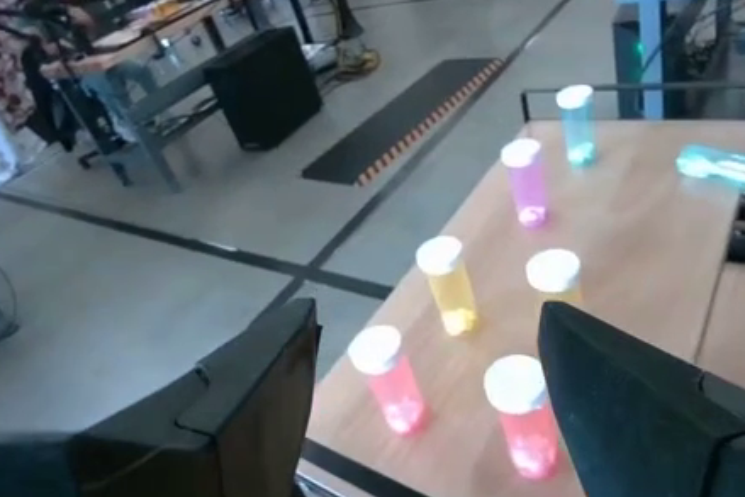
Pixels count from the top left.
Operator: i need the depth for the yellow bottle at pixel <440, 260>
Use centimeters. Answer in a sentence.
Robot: The camera is separated from the yellow bottle at pixel <440, 260> by 31.6 cm.
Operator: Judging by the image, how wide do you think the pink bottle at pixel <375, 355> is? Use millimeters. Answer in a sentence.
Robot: Width-wise, the pink bottle at pixel <375, 355> comes in at 22 mm.
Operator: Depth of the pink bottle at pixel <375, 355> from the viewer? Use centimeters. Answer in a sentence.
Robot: The pink bottle at pixel <375, 355> lies at roughly 26.9 cm from the camera.
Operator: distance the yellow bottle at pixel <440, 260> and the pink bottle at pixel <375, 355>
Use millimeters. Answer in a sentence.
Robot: The yellow bottle at pixel <440, 260> and the pink bottle at pixel <375, 355> sit about 74 mm from each other.
